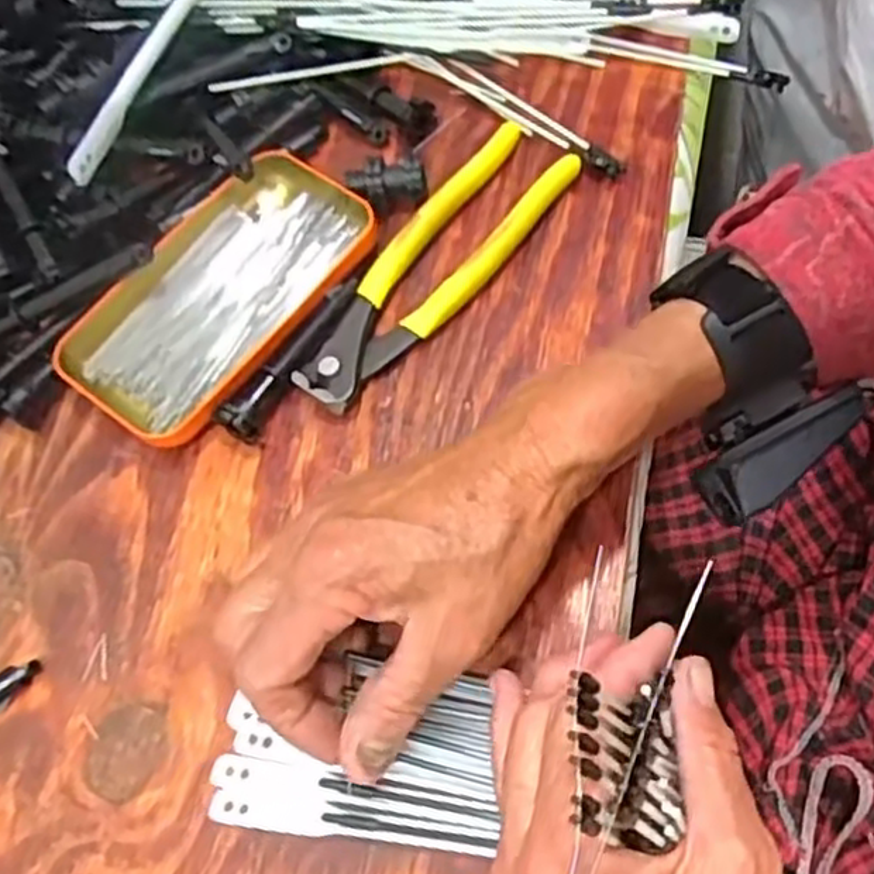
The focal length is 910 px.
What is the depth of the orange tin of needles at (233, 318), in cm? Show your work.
Edge pixels: (330, 177), (106, 415)
Physical size across the view ≈ 14.9 cm
Apparent size = √((330 - 106)² + (415 - 177)²) = 327 px
Distance from the camera = focal length × physical size / apparent size = 910 × 14.9 / 327 = 41.5 cm
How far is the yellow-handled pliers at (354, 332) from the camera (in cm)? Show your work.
Edge pixels: (570, 152), (337, 414)
Physical size across the view ≈ 16.0 cm
Apparent size = √((570 - 337)² + (414 - 152)²) = 351 px
Distance from the camera = focal length × physical size / apparent size = 910 × 16.0 / 351 = 41.5 cm
